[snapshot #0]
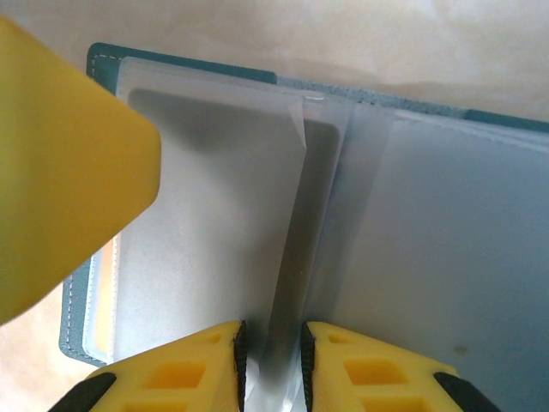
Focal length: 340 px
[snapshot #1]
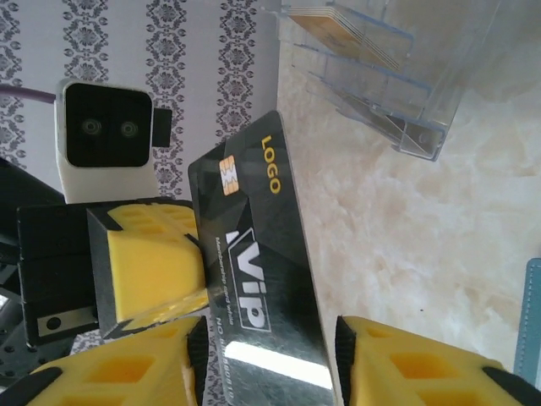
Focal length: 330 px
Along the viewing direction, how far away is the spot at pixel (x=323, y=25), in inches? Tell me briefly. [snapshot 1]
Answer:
Its depth is about 7.9 inches.
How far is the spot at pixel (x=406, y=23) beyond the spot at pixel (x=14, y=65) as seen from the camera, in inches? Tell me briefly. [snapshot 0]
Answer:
Something like 1.5 inches.
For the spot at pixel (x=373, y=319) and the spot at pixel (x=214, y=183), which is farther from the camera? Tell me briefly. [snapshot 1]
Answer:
The spot at pixel (x=373, y=319), it's more distant.
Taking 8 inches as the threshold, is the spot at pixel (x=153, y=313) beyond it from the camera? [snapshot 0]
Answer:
No.
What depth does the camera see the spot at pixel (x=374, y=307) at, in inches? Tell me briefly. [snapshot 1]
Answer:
It's roughly 11.6 inches from the lens.
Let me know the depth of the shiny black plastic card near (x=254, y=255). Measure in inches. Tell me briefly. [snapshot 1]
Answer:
3.8 inches from the camera.
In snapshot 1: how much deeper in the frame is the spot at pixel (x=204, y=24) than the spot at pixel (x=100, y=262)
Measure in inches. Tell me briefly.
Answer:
19.2 inches more distance.
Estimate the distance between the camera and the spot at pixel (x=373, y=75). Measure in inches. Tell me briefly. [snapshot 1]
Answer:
It's roughly 11.9 inches from the lens.
